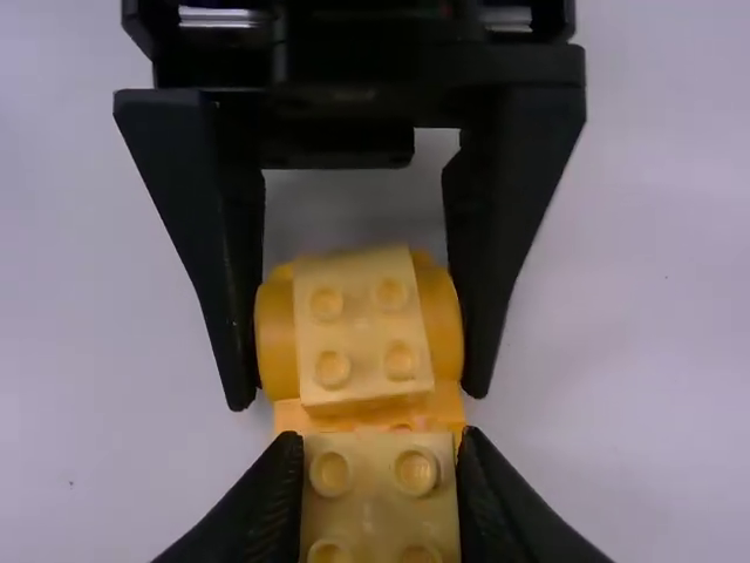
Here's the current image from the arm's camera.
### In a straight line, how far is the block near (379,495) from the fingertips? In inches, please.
0.3

